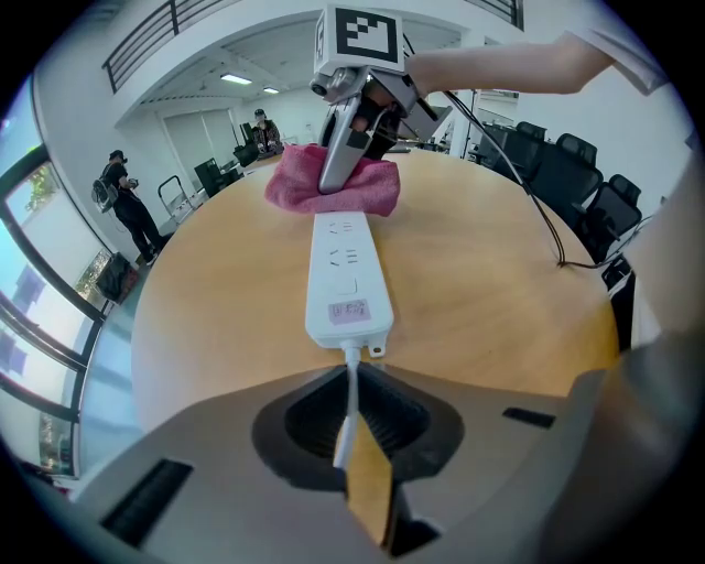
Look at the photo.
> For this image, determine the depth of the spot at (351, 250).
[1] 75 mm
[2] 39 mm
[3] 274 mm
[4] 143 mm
[4]
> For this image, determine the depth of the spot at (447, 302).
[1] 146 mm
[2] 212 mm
[1]
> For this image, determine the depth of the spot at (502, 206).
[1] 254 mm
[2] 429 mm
[1]
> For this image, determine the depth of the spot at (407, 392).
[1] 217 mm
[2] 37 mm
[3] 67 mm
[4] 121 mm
[3]
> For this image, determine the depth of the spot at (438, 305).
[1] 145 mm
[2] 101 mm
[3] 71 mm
[1]
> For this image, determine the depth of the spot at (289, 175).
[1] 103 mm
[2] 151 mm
[2]
